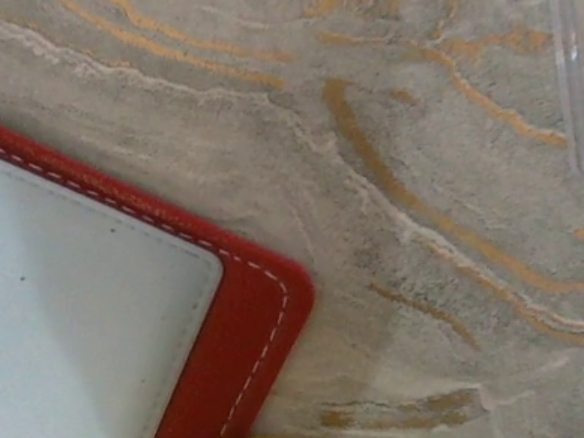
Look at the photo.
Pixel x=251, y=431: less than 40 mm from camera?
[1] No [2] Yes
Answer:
[1] No
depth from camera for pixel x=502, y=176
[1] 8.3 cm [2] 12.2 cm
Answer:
[1] 8.3 cm
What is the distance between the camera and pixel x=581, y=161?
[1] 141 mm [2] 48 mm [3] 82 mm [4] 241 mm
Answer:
[3] 82 mm
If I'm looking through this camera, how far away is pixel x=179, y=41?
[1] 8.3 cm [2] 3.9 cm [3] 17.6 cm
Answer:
[1] 8.3 cm
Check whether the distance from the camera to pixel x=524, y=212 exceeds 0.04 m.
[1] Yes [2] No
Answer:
[1] Yes
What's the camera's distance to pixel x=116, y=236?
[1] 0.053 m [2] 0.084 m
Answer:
[2] 0.084 m
